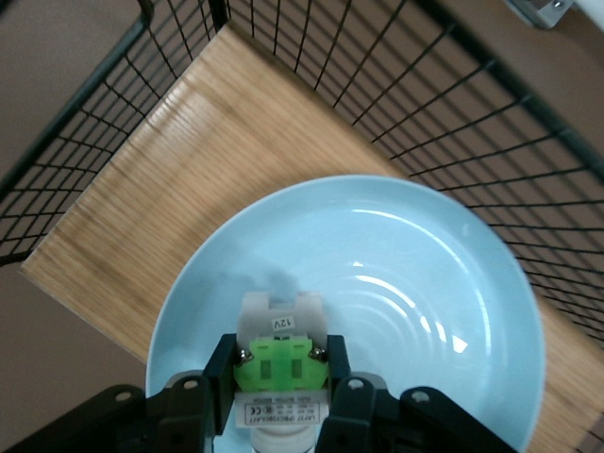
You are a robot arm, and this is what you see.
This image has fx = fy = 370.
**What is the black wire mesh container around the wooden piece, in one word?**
Basket

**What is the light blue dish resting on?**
It is resting on a wooden board.

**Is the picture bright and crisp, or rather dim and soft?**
The picture is rather dim and a little soft.

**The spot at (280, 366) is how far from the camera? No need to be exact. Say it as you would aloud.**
six inches

